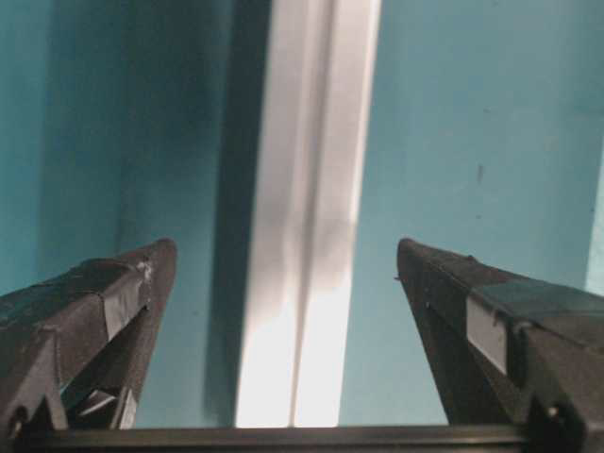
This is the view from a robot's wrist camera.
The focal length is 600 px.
Depth to the spot at pixel (179,240), please. Answer in inches. Just the number.
Answer: 8.7
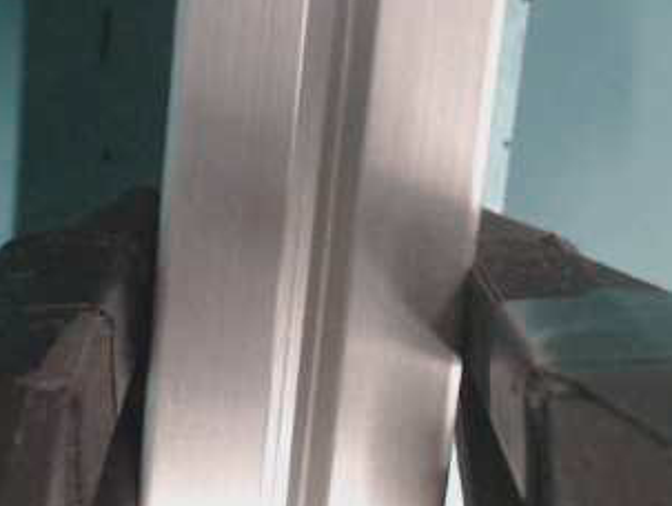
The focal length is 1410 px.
Depth to the spot at pixel (413,234), please. Answer in inches. Just the number.
Answer: 4.7
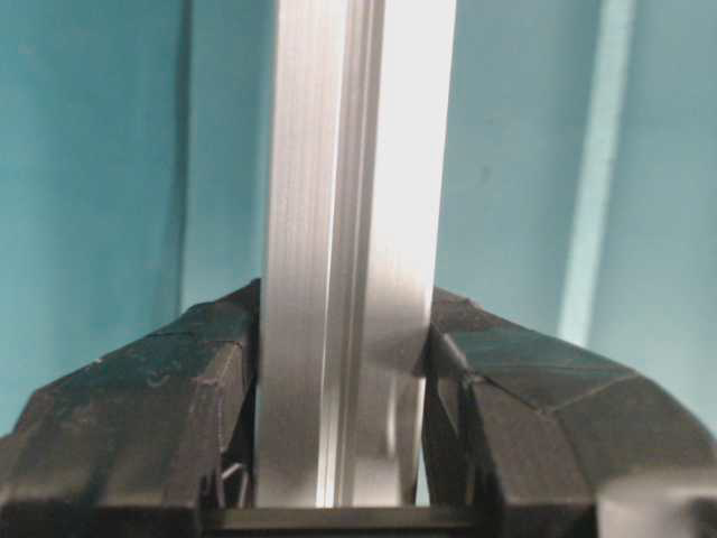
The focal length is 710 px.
Depth to the spot at pixel (652,258), please. Answer in inches. Just the number.
Answer: 12.6
